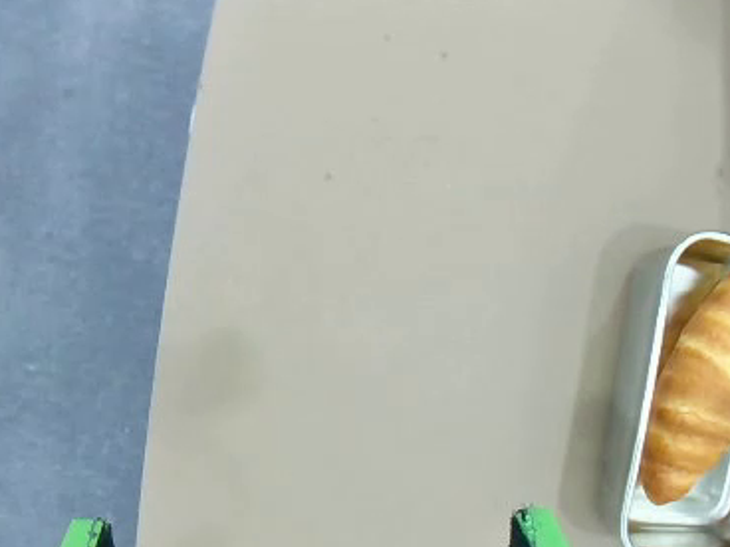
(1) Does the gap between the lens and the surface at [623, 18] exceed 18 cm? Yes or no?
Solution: yes
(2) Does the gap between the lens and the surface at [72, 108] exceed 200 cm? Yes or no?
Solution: no
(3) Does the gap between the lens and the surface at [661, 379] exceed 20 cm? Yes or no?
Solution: yes
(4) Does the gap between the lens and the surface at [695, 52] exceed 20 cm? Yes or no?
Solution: yes
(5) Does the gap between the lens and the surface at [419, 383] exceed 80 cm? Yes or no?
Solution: no
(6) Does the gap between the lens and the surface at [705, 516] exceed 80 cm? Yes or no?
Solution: no
